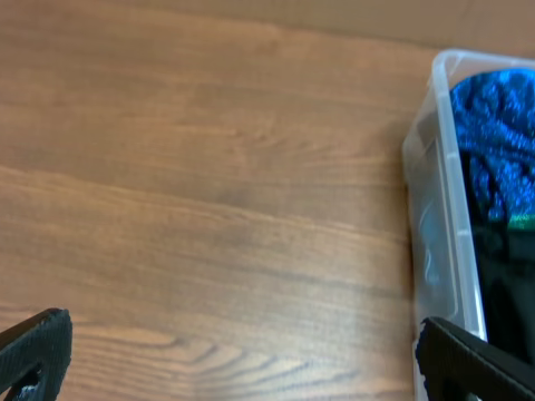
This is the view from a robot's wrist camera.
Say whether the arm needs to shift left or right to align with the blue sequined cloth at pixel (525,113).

Right

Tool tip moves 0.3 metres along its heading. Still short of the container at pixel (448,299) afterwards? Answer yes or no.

No

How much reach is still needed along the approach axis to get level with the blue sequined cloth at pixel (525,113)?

11 inches

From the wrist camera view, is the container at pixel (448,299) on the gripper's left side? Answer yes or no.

No

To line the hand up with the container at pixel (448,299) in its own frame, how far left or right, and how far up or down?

Right 7 inches, down 5 inches

